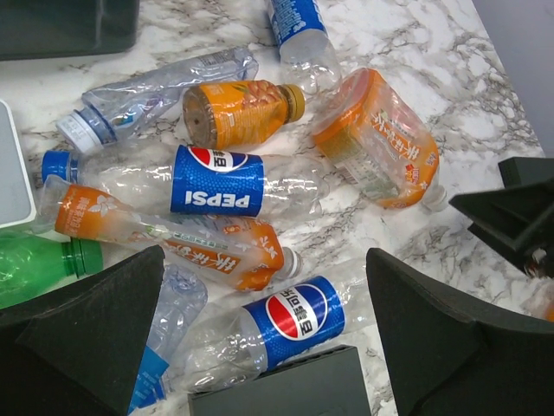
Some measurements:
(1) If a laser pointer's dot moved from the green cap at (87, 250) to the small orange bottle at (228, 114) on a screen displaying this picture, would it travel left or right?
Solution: right
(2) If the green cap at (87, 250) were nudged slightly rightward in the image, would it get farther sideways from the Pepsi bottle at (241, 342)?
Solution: no
